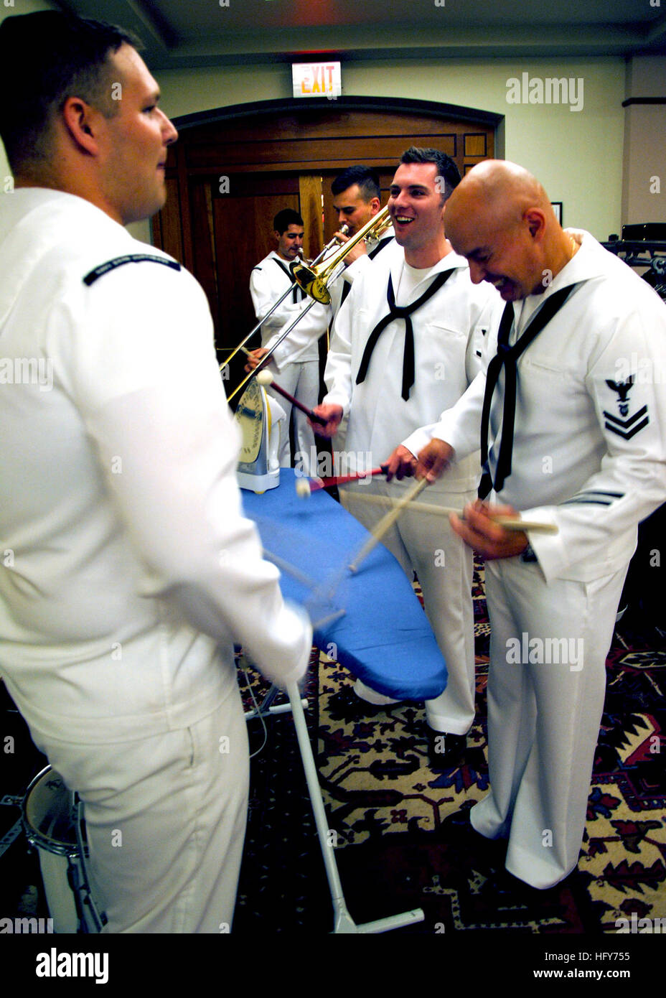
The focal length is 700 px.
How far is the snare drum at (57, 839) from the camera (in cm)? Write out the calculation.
Edges: (48, 765), (84, 933)
Physical size ≈ 33.8 cm
Apparent size = √((84 − 48)² + (933 − 765)²) = 172 px
Distance = focal length × physical size ÷ apparent size = 700 × 33.8 ÷ 172 = 137.6 cm
